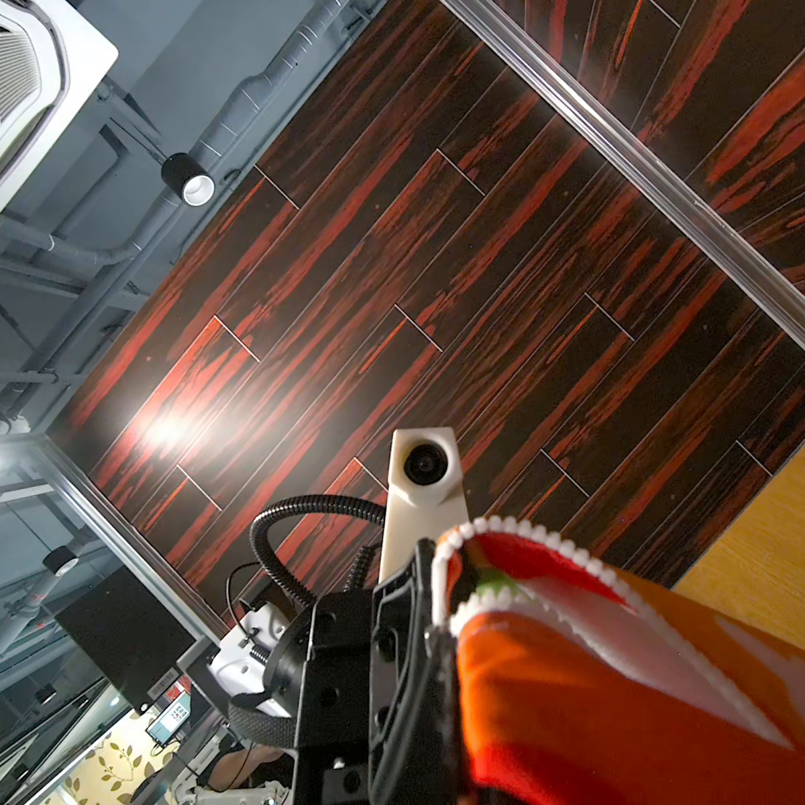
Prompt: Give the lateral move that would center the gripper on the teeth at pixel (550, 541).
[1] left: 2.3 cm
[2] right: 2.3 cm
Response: [2]

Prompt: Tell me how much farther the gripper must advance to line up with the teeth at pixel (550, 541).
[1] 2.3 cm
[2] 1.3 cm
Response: [1]

